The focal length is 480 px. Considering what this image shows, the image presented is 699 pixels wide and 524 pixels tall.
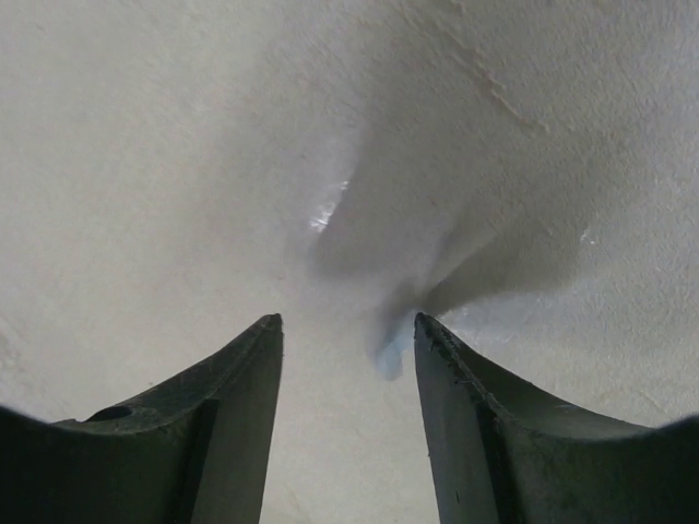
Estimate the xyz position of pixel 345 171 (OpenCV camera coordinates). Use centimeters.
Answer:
(-0.1, -2.5, 13.3)

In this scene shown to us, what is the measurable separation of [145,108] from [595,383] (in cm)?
16.3

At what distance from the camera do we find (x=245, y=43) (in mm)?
122

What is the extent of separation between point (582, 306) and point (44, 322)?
252mm

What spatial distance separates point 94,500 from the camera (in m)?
0.05

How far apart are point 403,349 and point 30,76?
0.502ft

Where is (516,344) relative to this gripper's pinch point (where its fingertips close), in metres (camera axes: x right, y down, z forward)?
(0.054, -0.002, 0.000)

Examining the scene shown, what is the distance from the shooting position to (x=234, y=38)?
0.12 metres

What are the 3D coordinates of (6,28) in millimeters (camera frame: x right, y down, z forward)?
(-105, -72, 145)

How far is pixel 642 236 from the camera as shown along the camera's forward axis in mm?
115

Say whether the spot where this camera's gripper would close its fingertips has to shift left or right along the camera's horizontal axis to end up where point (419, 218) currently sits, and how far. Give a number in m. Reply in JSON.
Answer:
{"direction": "right", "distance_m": 0.021}

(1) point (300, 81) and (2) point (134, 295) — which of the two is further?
(2) point (134, 295)

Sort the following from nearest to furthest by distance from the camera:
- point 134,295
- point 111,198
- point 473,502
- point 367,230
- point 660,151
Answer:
1. point 473,502
2. point 660,151
3. point 367,230
4. point 111,198
5. point 134,295

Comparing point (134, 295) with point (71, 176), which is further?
point (134, 295)

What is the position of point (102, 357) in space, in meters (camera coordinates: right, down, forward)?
(-0.129, 0.050, 0.245)

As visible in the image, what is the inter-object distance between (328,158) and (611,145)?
0.230 ft

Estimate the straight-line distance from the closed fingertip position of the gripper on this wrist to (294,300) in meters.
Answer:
0.03

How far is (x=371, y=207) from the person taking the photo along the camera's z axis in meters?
0.14

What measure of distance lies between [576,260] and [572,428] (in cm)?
7.2

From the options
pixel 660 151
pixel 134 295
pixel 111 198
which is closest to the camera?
pixel 660 151

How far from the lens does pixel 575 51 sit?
9.9 centimetres

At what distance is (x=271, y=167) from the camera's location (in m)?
0.14

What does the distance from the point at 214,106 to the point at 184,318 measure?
0.324 feet

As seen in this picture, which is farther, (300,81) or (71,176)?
(71,176)

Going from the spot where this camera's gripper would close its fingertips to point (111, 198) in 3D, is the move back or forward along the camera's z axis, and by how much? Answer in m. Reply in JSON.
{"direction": "forward", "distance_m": 0.024}

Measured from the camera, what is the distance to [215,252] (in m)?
0.17

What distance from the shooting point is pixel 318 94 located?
123mm
